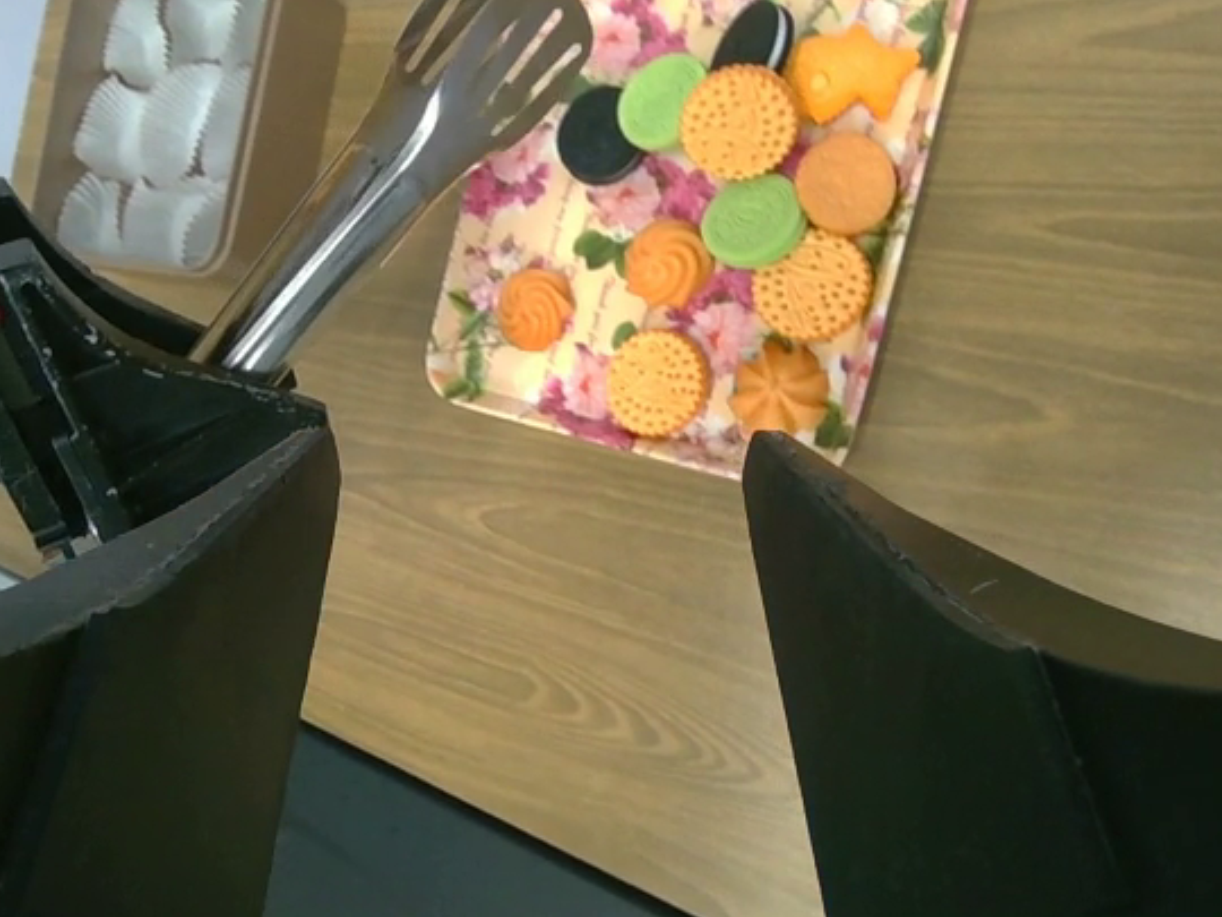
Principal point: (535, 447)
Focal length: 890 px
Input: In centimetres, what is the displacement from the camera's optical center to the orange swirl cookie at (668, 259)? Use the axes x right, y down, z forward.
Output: 5.9, -8.3, 39.4
